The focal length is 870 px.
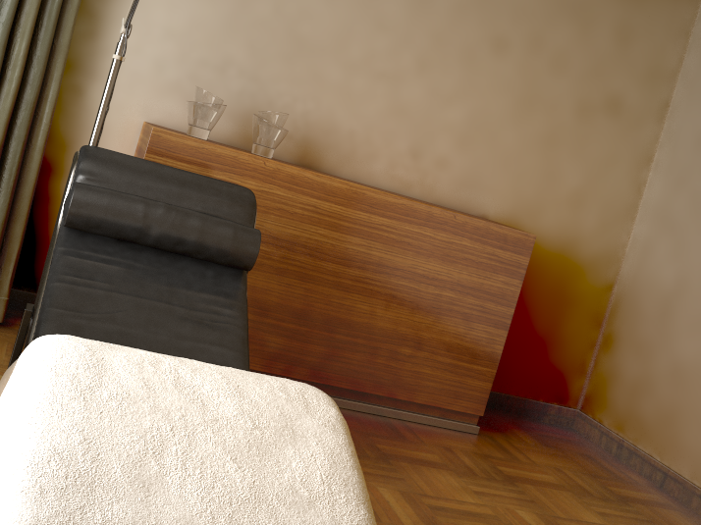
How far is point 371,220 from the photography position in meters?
3.48

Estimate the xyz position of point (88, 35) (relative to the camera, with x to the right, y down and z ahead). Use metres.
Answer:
(-1.06, -0.91, 3.42)

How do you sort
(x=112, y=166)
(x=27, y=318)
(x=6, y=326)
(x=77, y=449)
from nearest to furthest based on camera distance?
1. (x=77, y=449)
2. (x=27, y=318)
3. (x=112, y=166)
4. (x=6, y=326)

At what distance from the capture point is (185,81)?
357cm

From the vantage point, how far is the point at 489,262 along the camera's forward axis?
3677 mm

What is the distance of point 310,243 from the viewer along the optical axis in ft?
11.2

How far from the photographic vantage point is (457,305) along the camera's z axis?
3670 millimetres

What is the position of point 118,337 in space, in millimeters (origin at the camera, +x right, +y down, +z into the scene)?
(-599, 190, 2256)

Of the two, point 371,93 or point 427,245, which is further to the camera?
point 371,93

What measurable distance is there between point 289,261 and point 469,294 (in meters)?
0.80

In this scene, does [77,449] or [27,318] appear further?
[27,318]

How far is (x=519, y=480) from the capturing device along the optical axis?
11.1 feet

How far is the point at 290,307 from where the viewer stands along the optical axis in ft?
11.3

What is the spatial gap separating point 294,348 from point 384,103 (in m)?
1.18

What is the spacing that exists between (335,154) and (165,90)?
0.79 metres

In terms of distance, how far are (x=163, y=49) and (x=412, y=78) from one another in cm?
112

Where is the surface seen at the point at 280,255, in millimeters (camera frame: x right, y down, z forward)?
(-274, -29, 3389)

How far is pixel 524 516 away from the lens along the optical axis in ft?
9.84

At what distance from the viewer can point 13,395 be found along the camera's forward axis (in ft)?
4.81

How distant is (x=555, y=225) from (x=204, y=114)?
187 centimetres

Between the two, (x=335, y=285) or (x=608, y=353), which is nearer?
(x=335, y=285)

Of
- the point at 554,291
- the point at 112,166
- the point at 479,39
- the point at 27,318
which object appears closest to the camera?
the point at 27,318

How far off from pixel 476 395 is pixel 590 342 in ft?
3.14
